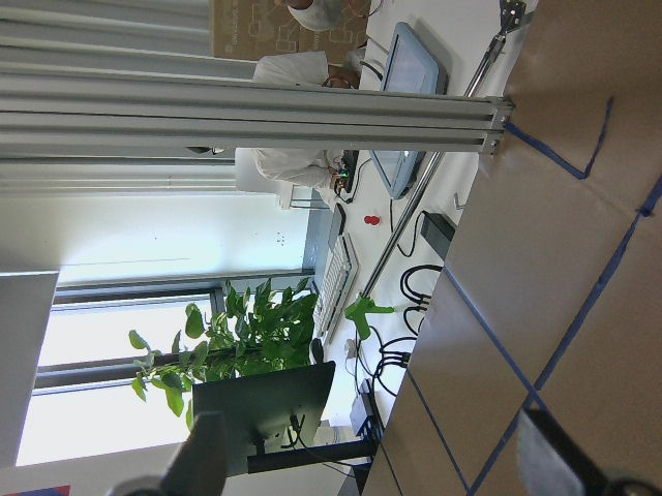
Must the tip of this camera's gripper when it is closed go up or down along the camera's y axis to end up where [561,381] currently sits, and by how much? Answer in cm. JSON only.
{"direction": "down", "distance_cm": 8.9}

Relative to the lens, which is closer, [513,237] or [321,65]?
[513,237]

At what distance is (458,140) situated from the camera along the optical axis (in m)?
0.57

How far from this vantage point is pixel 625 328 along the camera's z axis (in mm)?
440

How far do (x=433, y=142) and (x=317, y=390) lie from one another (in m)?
0.73

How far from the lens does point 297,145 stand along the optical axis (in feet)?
1.70

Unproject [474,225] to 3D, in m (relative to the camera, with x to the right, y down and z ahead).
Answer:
(0.188, -0.026, 0.655)

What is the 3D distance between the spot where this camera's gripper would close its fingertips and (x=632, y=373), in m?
0.38

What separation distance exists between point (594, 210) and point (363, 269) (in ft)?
2.64

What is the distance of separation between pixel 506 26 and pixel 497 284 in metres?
0.35

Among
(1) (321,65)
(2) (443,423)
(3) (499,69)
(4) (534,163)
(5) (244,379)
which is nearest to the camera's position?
(4) (534,163)

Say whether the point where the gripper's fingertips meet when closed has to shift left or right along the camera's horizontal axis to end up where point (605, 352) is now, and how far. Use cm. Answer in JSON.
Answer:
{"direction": "right", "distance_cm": 25.0}

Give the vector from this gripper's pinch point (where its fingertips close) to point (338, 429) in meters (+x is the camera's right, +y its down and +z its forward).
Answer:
(-0.005, 0.505, 1.303)

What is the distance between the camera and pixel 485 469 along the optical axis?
25.97 inches

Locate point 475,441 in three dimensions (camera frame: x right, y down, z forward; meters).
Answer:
(0.197, 0.281, 0.681)

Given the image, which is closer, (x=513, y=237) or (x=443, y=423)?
(x=513, y=237)

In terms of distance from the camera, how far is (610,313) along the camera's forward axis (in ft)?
1.49

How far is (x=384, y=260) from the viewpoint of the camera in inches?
37.28

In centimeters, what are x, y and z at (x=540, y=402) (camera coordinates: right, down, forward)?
(23.5, 18.2, 55.2)

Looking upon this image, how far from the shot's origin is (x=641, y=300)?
0.42m

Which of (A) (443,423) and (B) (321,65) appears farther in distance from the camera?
(B) (321,65)

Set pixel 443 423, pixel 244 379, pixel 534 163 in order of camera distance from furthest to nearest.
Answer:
1. pixel 244 379
2. pixel 443 423
3. pixel 534 163

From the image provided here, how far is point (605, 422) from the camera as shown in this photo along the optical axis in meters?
0.47

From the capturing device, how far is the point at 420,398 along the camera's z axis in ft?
2.73

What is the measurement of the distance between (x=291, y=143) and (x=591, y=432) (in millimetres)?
430

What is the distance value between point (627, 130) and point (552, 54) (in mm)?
131

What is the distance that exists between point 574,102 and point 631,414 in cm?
30.6
